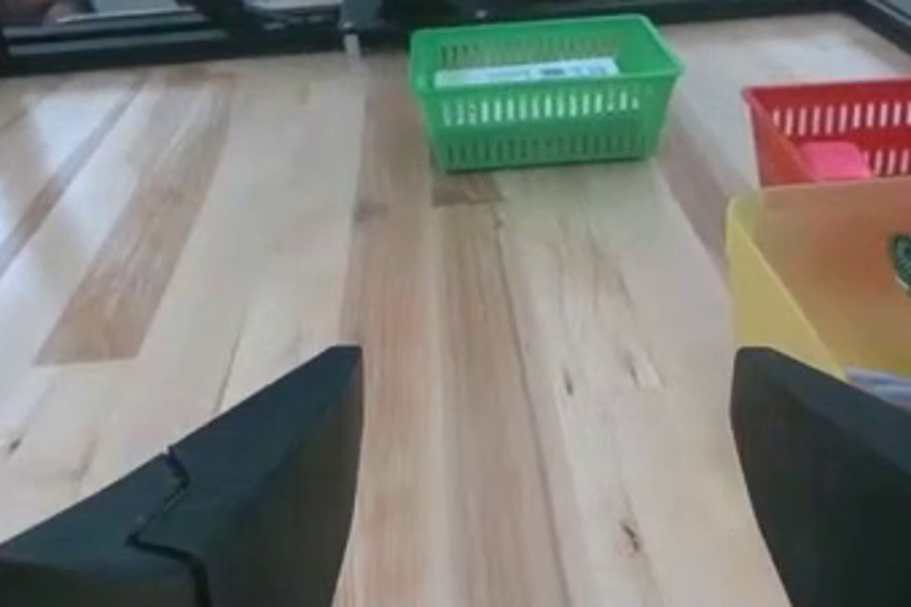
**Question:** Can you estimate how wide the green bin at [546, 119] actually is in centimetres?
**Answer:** 13.9 centimeters.

